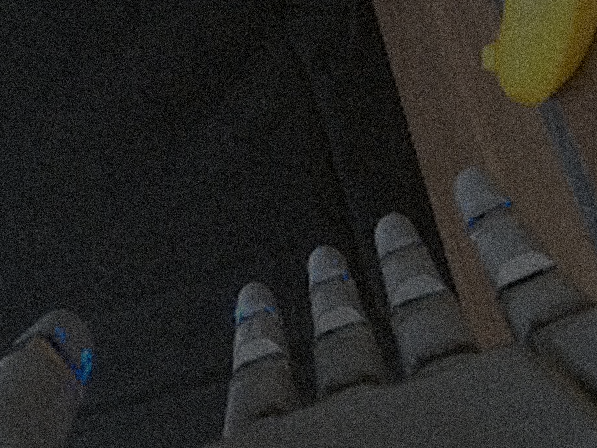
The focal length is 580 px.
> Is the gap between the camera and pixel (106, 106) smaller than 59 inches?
Yep
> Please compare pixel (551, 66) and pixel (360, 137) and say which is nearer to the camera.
Pixel (551, 66)
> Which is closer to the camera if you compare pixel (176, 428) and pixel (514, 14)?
Pixel (514, 14)
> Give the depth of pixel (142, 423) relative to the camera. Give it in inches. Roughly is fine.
20 inches
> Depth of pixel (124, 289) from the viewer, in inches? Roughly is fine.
22 inches
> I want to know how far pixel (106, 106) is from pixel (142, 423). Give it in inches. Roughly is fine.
14 inches
